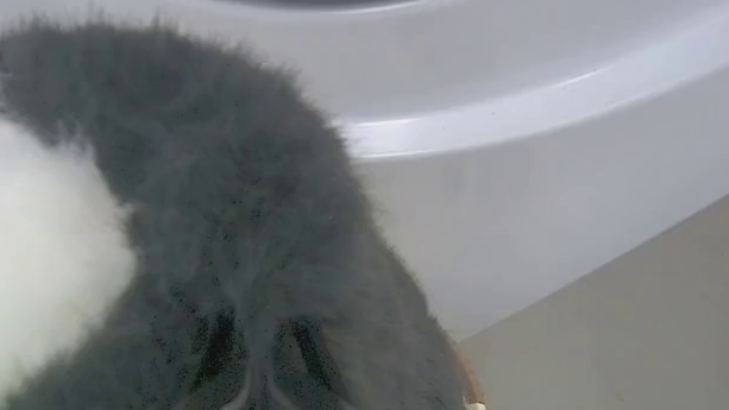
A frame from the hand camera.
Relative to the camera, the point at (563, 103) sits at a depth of 28.7 centimetres.
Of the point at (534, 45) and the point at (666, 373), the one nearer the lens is the point at (534, 45).
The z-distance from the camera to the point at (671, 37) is 26.7 centimetres.
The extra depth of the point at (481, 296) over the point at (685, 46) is 16.0 centimetres.
